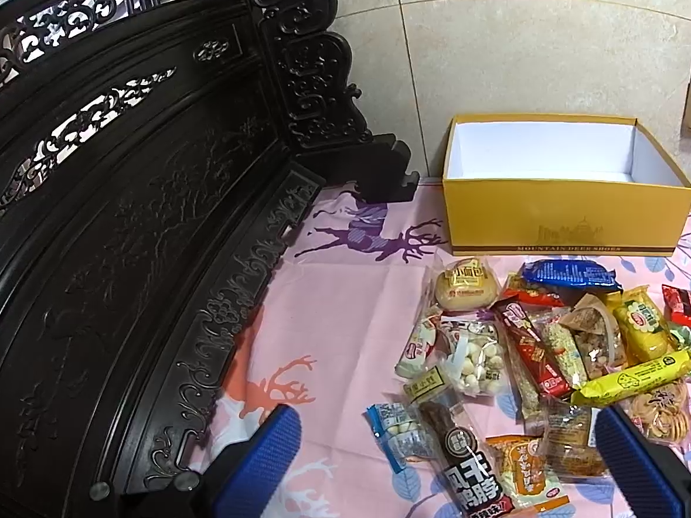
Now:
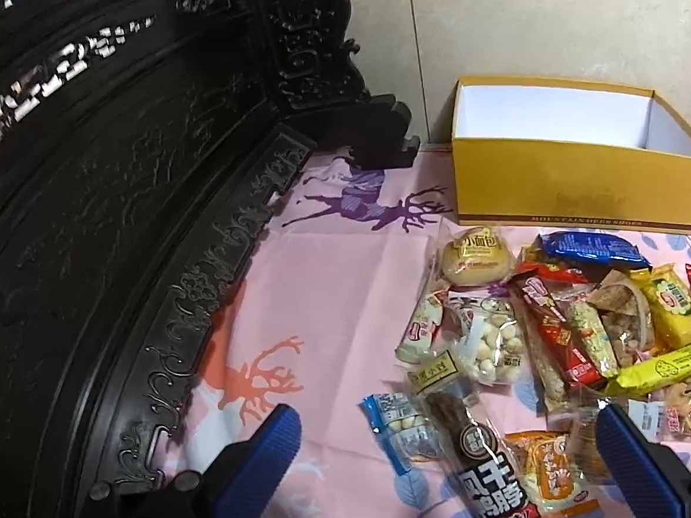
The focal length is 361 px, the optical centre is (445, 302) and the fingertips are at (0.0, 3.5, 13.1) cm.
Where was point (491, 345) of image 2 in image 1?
[475, 362]
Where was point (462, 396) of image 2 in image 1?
[448, 405]
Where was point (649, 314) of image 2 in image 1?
[618, 333]
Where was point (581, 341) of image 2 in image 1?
[554, 358]
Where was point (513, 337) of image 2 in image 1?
[494, 355]
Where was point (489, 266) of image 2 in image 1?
[476, 294]
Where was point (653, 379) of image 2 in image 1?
[614, 390]
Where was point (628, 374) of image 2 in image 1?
[592, 386]
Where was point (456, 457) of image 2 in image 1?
[443, 456]
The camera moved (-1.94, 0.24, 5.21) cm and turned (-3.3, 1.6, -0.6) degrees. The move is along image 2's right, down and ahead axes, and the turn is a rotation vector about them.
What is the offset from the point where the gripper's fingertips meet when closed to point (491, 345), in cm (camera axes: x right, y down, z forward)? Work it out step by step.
Match in image 1: (475, 362)
Lens distortion: small
With the camera's turn undone = (475, 362) rotated by (3.3, -1.6, 0.6) degrees = (464, 341)
Disparity in x = 464 - 491 = -27 px
Pixels from centre = 464 - 445 = 19 px
Depth = (focal length * move right - pixels from centre * move ahead) / disparity = (361 * (-1.94) - 19 * 5.21) / (-27) = (-700.34 - 98.99) / (-27) = -799.33 / (-27) = 29.6 cm
Right of the camera = (x - centre x) * depth / focal length = (491 - 445) * 29.6 / 361 = 3.8 cm
Down from the camera = (y - centre y) * depth / focal length = (345 - 302) * 29.6 / 361 = 3.5 cm
Offset = (right, down, depth) - fingertips = (3.8, 3.5, 29.6) - (0.0, 3.5, 13.1) = (3.8, 0.0, 16.5) cm
Between the fingers? no
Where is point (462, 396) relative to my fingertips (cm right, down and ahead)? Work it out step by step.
Match in image 1: (448, 405)
Lens distortion: small
With the camera's turn undone = (448, 405) rotated by (3.3, -1.6, 0.6) degrees = (437, 383)
Disparity in x = 437 - 462 = -25 px
Pixels from centre = 437 - 445 = -8 px
Depth = (focal length * move right - pixels from centre * move ahead) / disparity = (361 * (-1.94) - (-8) * 5.21) / (-25) = (-700.34 - (-41.68)) / (-25) = -658.66 / (-25) = 26.3 cm
Right of the camera: about 1.3 cm
Down from the camera: about 7.0 cm
Offset = (right, down, depth) - fingertips = (1.3, 7.0, 26.3) - (0.0, 3.5, 13.1) = (1.3, 3.5, 13.2) cm
Between the fingers? no
